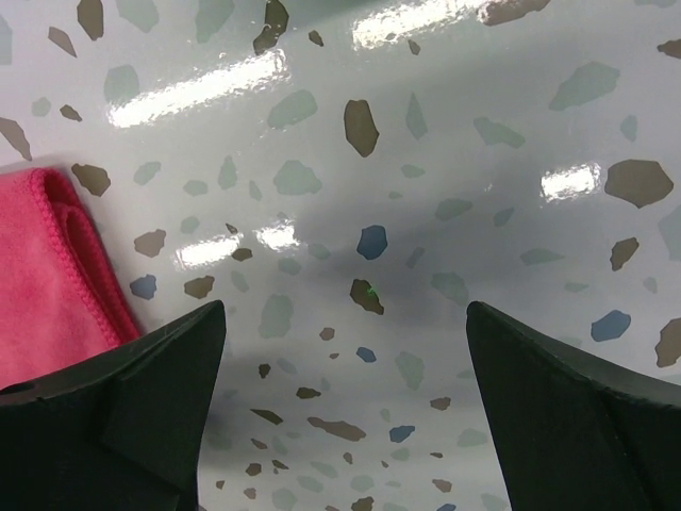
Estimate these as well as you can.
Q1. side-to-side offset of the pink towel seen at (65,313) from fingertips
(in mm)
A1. 140 mm left

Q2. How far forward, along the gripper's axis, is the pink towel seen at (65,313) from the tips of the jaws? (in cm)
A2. 3.0 cm

